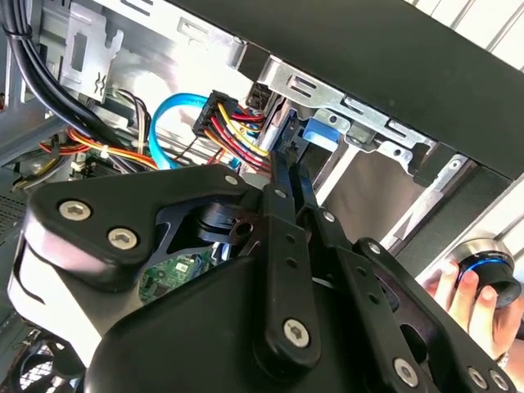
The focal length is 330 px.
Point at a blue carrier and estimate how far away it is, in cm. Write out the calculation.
Location: (320, 135)
Edges: (304, 127), (338, 142)
Span in pixels = √((338 - 304)² + (142 - 127)²) = 37 px
Actual span ≈ 1.7 cm
Depth = focal length · actual span / span in pixels = 330 · 1.7 / 37 = 15.2 cm
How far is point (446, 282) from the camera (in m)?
0.369
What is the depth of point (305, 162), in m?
0.166
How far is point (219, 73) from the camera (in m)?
0.290
